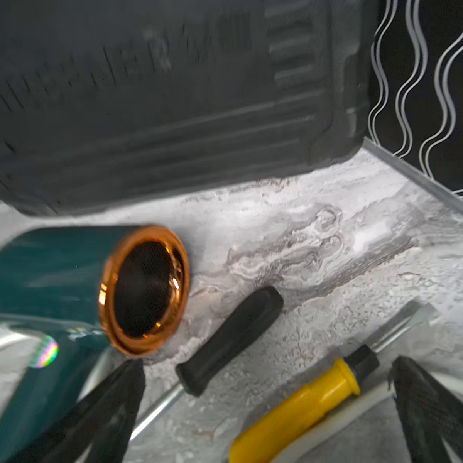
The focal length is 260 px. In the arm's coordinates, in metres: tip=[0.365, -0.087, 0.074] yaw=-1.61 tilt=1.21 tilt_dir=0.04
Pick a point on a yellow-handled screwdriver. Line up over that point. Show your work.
Yellow-handled screwdriver: at (304, 405)
Going straight down, the gripper lands at: (299, 406)
Error right in the image ≈ 0.003 m
Error up in the image ≈ 0.000 m
Image right, in the arm's axes = (cos(yaw), sin(yaw)) = (cos(-1.61), sin(-1.61)) = (-0.039, -0.999)
Image up, in the arm's axes = (-sin(yaw), cos(yaw)) = (0.999, -0.039)
Move = error right · image right + error up · image up = 0.003 · (-0.039, -0.999) + 0.000 · (0.999, -0.039) = (0.000, -0.003) m
New position = tip + move = (0.365, -0.087) + (0.000, -0.003) = (0.365, -0.090) m
Length of the move = √(0.000² + (-0.003)²) = 0.003 m
Lined up to begin with (within 0.02 m)? 0.003 < 0.02, so yes
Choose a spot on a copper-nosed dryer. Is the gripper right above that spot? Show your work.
Copper-nosed dryer: at (51, 273)
Going straight down, the gripper lands at: (299, 406)
Error right in the image ≈ -0.128 m
Error up in the image ≈ 0.052 m
Image right, in the arm's axes = (cos(yaw), sin(yaw)) = (cos(-1.61), sin(-1.61)) = (-0.039, -0.999)
Image up, in the arm's axes = (-sin(yaw), cos(yaw)) = (0.999, -0.039)
Move = error right · image right + error up · image up = -0.128 · (-0.039, -0.999) + 0.052 · (0.999, -0.039) = (0.057, 0.126) m
New position = tip + move = (0.365, -0.087) + (0.057, 0.126) = (0.422, 0.039) m
Length of the move = √(0.057² + 0.126²) = 0.138 m
Lined up (within 0.02 m)? 0.138 ≥ 0.02, so no
